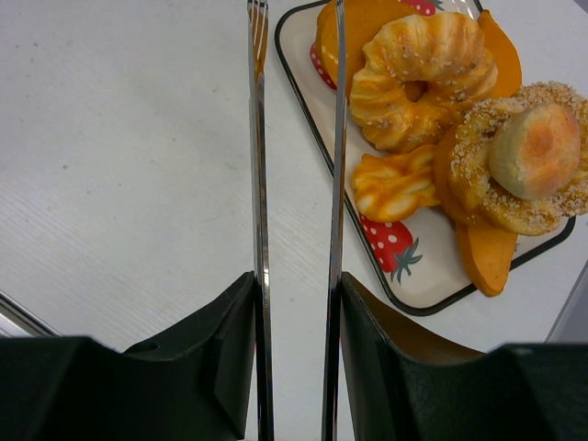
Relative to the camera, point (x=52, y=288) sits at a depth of 31.9 centimetres.
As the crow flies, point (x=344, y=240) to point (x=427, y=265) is 9.6 centimetres.
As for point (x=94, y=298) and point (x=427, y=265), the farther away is point (x=427, y=265).
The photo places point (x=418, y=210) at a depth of 39.6 centimetres.
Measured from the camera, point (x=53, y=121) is 33.5 centimetres away.
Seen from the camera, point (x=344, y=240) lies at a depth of 37.7 centimetres.
